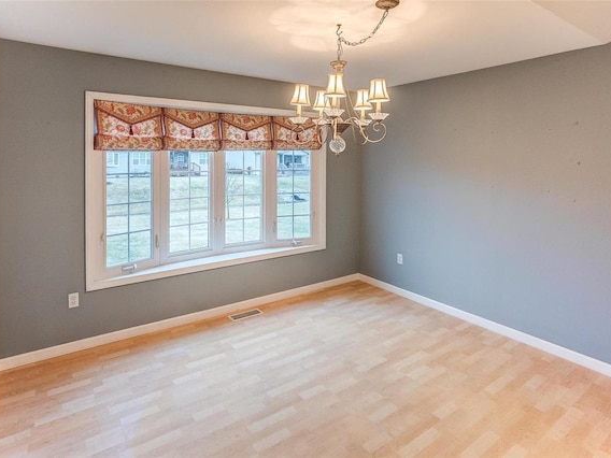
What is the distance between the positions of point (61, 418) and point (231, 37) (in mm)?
2673

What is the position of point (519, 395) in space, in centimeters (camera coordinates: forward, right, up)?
(281, 145, -113)

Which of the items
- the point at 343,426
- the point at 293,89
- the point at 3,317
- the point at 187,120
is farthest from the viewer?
the point at 293,89

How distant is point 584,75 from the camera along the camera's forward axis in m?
3.10

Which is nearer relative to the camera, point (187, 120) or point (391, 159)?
point (187, 120)

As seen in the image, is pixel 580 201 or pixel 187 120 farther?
pixel 187 120

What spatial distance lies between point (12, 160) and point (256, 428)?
8.27 feet

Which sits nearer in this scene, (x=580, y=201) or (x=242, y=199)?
(x=580, y=201)

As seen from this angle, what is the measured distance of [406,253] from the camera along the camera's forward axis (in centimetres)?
469

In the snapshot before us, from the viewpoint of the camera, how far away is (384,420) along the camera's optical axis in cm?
250

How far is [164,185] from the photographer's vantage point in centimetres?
381

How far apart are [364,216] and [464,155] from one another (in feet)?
5.09

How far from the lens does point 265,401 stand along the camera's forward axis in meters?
2.68

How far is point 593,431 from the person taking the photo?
2.45 m

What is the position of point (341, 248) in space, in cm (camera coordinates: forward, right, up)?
(514, 45, -25)

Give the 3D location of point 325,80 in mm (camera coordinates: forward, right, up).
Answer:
(4132, 199, 1495)

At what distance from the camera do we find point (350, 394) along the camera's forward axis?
2783mm

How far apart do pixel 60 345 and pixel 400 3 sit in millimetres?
3448

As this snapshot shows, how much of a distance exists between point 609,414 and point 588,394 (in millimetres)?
234

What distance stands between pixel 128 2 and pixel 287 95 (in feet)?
7.57

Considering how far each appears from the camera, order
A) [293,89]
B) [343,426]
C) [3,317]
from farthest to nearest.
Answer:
[293,89]
[3,317]
[343,426]

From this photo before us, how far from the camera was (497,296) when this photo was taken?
384 cm

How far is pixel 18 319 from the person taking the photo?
121 inches
